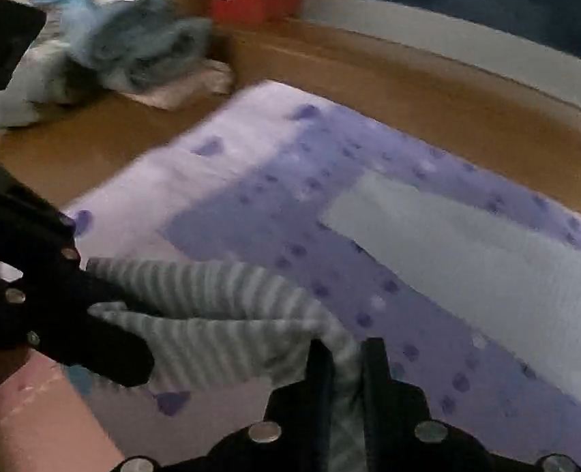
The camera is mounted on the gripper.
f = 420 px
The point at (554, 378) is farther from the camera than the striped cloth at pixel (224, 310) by 11.8 cm.
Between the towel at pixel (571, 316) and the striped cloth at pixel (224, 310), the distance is 29.8 cm.
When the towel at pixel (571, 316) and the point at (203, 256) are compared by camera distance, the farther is the point at (203, 256).
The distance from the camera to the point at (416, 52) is 51.3 cm.
